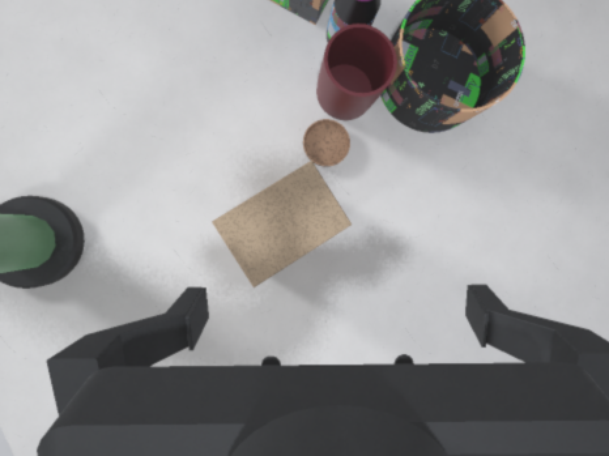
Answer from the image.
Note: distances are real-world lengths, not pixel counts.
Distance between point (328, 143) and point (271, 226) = 0.182 meters
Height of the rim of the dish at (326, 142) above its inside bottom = 0.011 meters
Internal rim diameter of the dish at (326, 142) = 0.048 meters
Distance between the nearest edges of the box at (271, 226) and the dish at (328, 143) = 0.022 meters
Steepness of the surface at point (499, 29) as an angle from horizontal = 90 degrees
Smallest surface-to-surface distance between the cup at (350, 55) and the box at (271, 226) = 0.076 meters
